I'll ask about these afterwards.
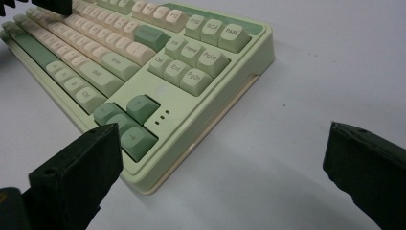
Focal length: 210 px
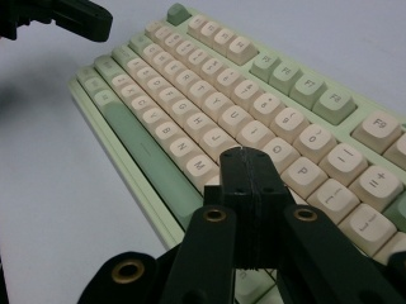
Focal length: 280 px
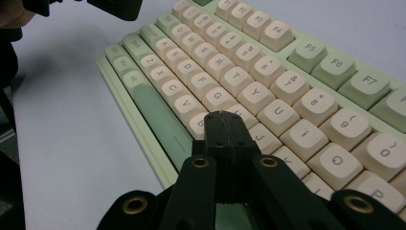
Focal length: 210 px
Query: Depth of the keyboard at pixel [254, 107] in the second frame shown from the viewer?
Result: 17.0 cm
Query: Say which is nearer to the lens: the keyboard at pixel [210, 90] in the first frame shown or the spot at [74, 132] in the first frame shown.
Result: The keyboard at pixel [210, 90] in the first frame shown
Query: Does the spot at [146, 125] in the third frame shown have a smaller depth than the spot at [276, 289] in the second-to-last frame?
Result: No
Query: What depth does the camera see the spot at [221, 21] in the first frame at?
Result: 17.9 cm
